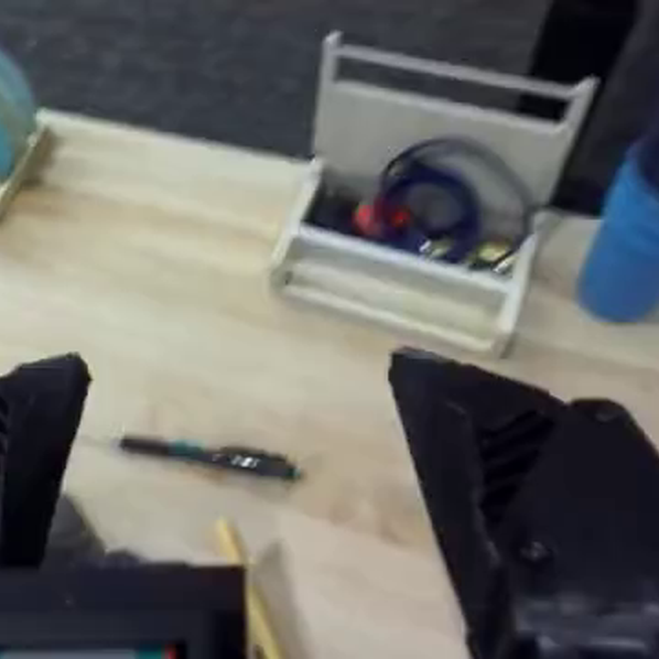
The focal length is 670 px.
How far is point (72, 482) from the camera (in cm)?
48.3
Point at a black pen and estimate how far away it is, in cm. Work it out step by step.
Location: (237, 458)
Edges: (122, 438), (297, 469)
Span in the image = √((297 − 122)² + (469 − 438)²) = 178 px
True span ≈ 12.8 cm
Distance from the camera = focal length × true span / span in the image = 670 × 12.8 / 178 = 48.2 cm
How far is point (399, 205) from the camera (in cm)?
53.1
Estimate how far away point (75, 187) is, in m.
0.635
